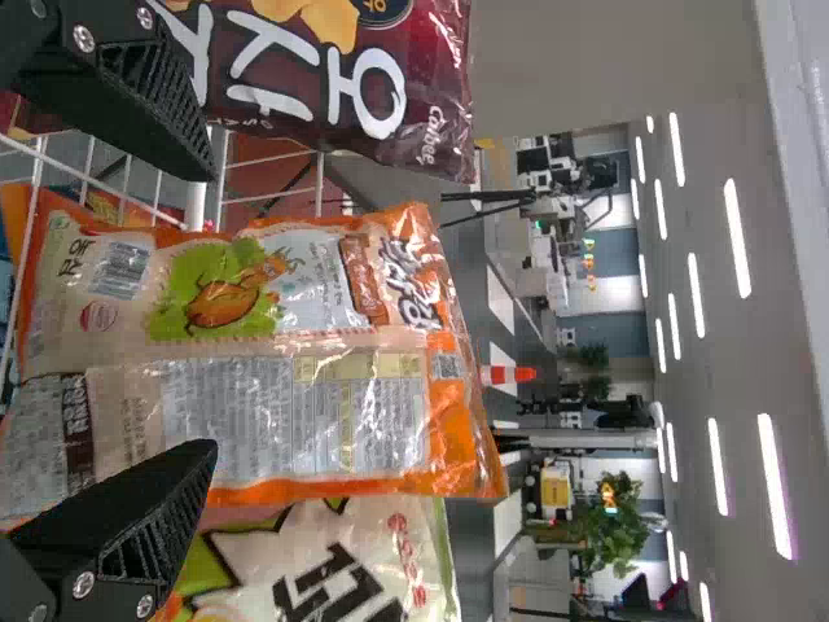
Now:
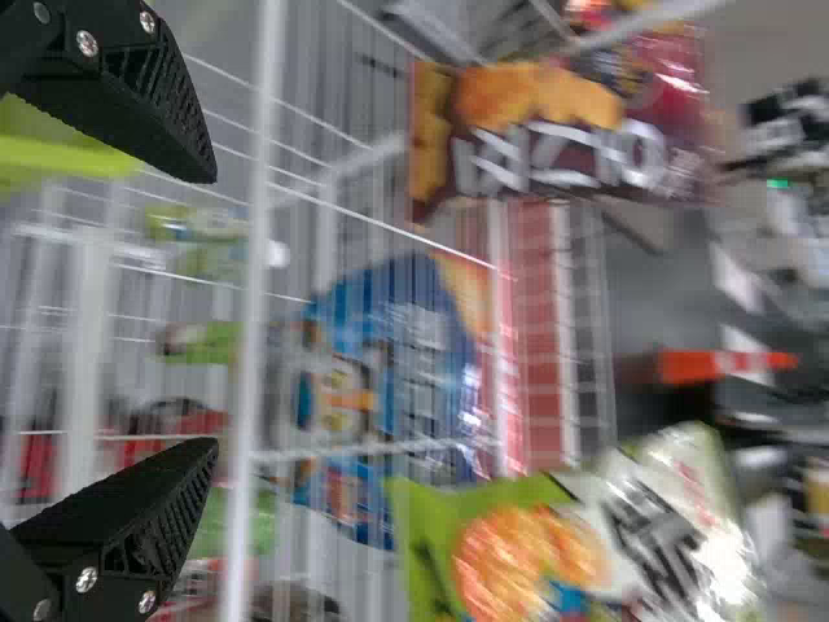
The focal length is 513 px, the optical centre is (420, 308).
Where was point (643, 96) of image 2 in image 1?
[393, 23]
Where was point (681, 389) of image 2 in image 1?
hidden
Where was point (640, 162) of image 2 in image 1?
[380, 107]
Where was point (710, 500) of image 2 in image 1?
[425, 562]
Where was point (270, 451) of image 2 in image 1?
out of view
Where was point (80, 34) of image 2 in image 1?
on the gripper
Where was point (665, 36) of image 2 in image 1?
out of view
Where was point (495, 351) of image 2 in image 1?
hidden
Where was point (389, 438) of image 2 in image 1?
out of view
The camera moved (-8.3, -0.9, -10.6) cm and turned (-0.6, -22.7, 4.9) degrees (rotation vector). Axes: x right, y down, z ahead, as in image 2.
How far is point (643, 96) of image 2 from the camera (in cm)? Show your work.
Match in image 1: (393, 23)
Lens distortion: small
With the camera's turn undone = (393, 23) rotated by (0.6, 22.7, -4.9) degrees = (577, -4)
Shift in y = -4 - 96 = -100 px
Pixels from centre = -4 - 308 = -312 px
Depth = (focal length * move down - pixels from centre * move ahead) / shift = (513 * (-0.9) - (-312) * (-10.6)) / (-100) = (-461.7 - 3307.2) / (-100) = -3768.9 / (-100) = 37.7 cm
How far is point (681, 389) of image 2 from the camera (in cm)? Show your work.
Match in image 1: hidden, so can't triangulate
Depth by eye ≈ 331.7 cm
